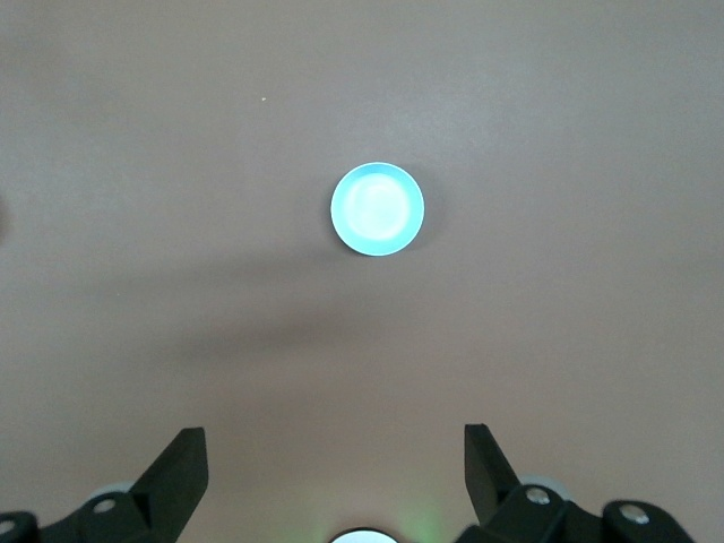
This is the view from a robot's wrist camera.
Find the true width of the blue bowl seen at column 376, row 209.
12.4 centimetres
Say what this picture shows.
A round, light blue dish-like object sits on a plain greyish surface, with black gripper fingers at the bottom of the view.
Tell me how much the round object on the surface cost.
I can't tell its price from a photo.
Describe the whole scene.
The camera looks at a mostly bare, grey-beige surface with soft shadows across it. A round, pale blue object with a bright centre lies in the upper middle part of the view. Two black gripper fingers reach in from the bottom corners, and part of a white rounded shape shows between them at the bottom edge.
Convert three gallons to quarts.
12 quarts
